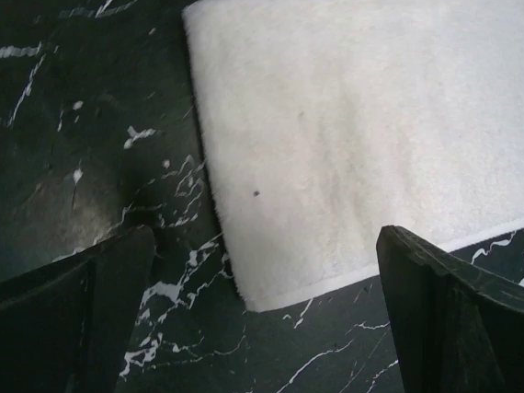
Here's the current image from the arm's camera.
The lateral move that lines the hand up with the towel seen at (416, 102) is 0.084m right.
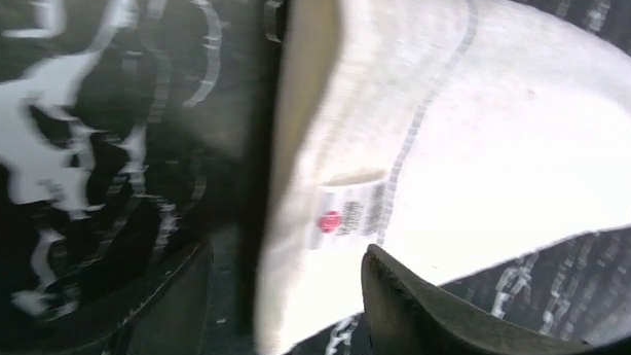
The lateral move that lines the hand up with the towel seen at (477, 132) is 0.093m right.
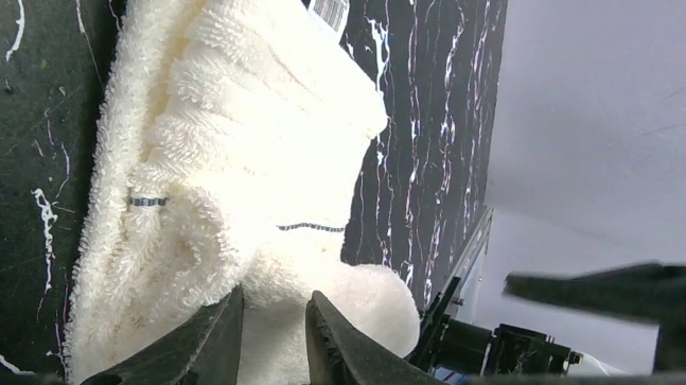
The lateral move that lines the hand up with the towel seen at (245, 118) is 0.008m left.
